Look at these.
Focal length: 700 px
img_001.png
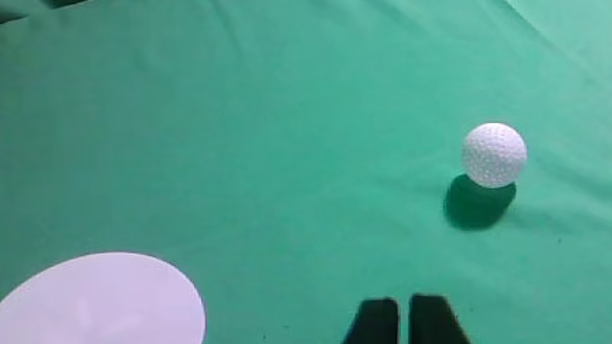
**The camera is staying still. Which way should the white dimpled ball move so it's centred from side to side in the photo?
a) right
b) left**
b

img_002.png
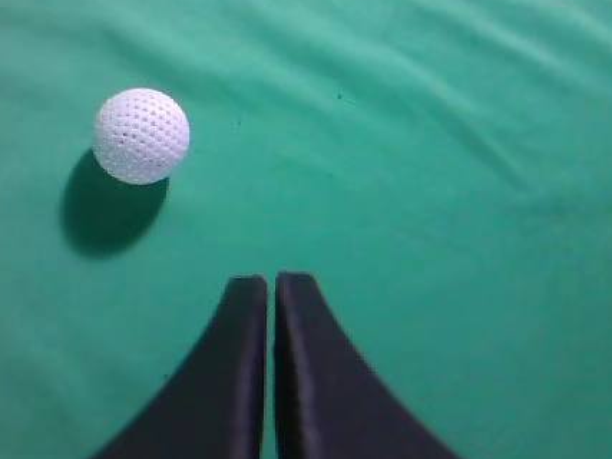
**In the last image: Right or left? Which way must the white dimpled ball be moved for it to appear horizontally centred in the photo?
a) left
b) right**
b

